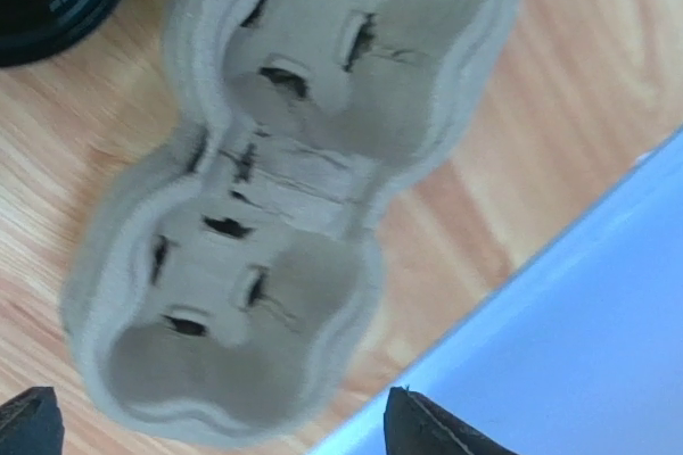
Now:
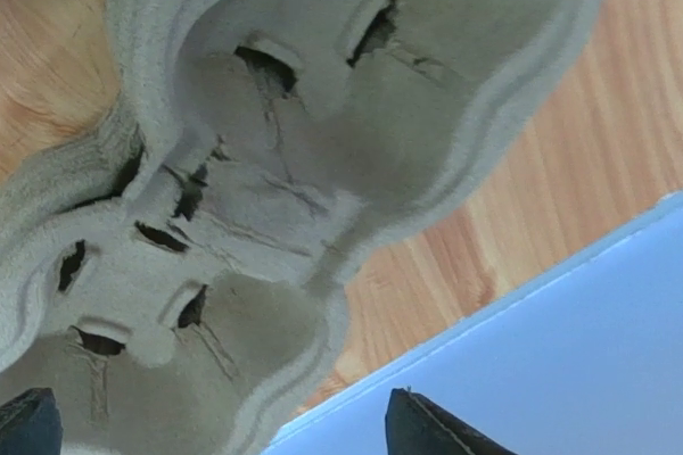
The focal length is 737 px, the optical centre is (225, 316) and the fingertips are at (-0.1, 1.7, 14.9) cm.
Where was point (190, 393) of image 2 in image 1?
[265, 358]
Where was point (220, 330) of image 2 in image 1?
[282, 297]
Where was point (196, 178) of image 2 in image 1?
[246, 157]
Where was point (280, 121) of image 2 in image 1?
[301, 113]
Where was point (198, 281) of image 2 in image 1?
[258, 264]
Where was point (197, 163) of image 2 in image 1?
[245, 144]
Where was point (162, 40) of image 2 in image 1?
[211, 48]
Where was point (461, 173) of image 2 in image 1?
[445, 125]
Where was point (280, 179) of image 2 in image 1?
[309, 146]
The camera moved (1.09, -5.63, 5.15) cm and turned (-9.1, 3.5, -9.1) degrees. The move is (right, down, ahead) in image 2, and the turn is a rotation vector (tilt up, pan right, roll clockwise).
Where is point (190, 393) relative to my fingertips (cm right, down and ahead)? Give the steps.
Match in image 1: (265, 358)
Lens distortion: small
Without the rotation = (265, 358) rotated by (9.1, -3.5, 9.1) degrees = (222, 243)
Parallax in y = 243 - 393 = -150 px
Pixels from centre = 243 - 316 = -73 px
Depth = (focal length * move down - pixels from centre * move ahead) / parallax = (737 * (-5.63) - (-73) * 5.15) / (-150) = (-4149.31 - (-375.95)) / (-150) = -3773.36 / (-150) = 25.2 cm
Right of the camera = (x - centre x) * depth / focal length = (190 - 225) * 25.2 / 737 = -1.2 cm
Down from the camera = (y - centre y) * depth / focal length = (393 - 316) * 25.2 / 737 = 2.6 cm
From the fingertips = (right, down, depth) - fingertips = (-1.2, 2.6, 25.2) - (-0.1, 1.7, 14.9) = (-1.1, 0.9, 10.3) cm
Between the fingers? no
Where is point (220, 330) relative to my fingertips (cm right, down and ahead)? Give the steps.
Match in image 1: (282, 297)
Lens distortion: small
Without the rotation = (282, 297) rotated by (9.1, -3.5, 9.1) degrees = (249, 185)
Parallax in y = 185 - 330 = -145 px
Pixels from centre = 185 - 316 = -131 px
Depth = (focal length * move down - pixels from centre * move ahead) / parallax = (737 * (-5.63) - (-131) * 5.15) / (-145) = (-4149.31 - (-674.65)) / (-145) = -3474.66 / (-145) = 24.0 cm
Right of the camera = (x - centre x) * depth / focal length = (220 - 225) * 24.0 / 737 = -0.2 cm
Down from the camera = (y - centre y) * depth / focal length = (330 - 316) * 24.0 / 737 = 0.5 cm
From the fingertips = (right, down, depth) - fingertips = (-0.2, 0.5, 24.0) - (-0.1, 1.7, 14.9) = (-0.1, -1.2, 9.1) cm
Between the fingers? no
